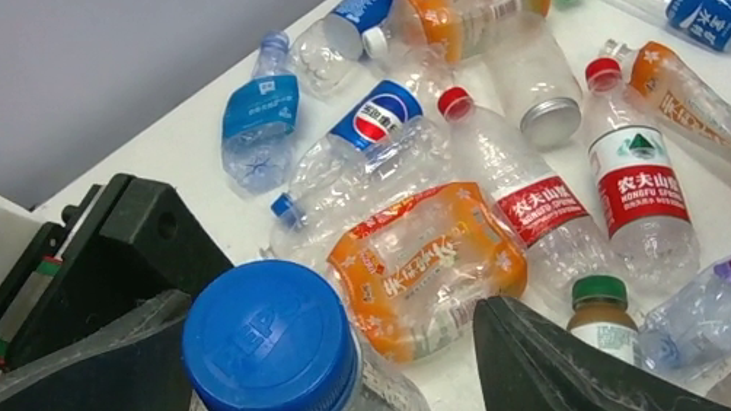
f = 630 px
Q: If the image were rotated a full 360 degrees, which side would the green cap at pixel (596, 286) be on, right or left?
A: right
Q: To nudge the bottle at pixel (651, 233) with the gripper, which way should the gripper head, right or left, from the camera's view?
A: right
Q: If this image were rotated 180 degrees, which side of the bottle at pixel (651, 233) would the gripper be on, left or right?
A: right
